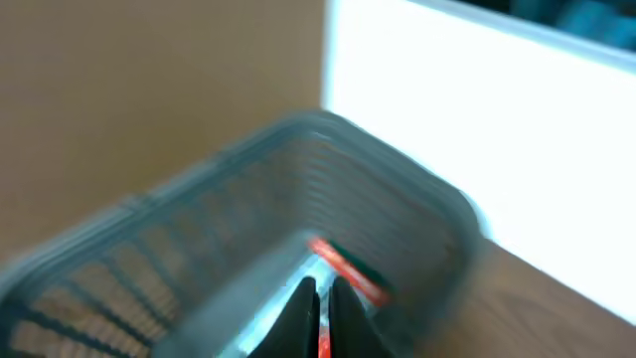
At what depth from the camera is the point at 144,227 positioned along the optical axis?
362mm

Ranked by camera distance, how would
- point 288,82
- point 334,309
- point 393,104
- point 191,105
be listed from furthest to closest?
point 393,104, point 288,82, point 191,105, point 334,309

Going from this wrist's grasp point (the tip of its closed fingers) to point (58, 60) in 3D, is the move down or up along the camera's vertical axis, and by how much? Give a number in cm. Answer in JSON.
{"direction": "up", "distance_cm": 15.4}

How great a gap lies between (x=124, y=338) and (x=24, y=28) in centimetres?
37.4

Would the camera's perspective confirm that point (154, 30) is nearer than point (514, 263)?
Yes

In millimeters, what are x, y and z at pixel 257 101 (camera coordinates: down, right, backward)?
(-134, -108, -558)

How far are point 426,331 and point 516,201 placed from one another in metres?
0.37

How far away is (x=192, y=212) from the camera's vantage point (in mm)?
405

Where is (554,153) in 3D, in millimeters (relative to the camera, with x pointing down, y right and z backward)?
(-40, 363, -497)

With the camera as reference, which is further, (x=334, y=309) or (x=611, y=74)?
(x=611, y=74)

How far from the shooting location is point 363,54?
2.120ft

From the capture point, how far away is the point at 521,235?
0.60 m

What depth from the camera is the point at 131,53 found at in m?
0.37

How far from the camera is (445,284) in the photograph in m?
0.36

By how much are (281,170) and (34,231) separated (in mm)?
318

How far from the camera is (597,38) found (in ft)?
1.44

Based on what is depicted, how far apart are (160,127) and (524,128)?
54.9cm

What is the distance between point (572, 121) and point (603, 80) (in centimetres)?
6.4

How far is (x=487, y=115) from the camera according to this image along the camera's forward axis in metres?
0.54

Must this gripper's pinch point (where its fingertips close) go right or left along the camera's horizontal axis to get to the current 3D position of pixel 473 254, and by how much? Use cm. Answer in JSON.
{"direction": "right", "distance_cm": 16.2}

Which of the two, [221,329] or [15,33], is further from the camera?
[221,329]

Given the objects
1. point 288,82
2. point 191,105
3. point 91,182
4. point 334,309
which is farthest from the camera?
point 288,82

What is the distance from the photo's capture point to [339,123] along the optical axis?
0.46 meters

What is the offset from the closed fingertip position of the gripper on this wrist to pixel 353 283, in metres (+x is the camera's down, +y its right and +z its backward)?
(0.140, 0.055, -0.440)

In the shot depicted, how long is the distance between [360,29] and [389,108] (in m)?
0.17

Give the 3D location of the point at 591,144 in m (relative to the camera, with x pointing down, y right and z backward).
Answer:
(-0.050, 0.390, -0.459)

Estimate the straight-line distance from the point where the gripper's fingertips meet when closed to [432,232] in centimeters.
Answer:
33.4
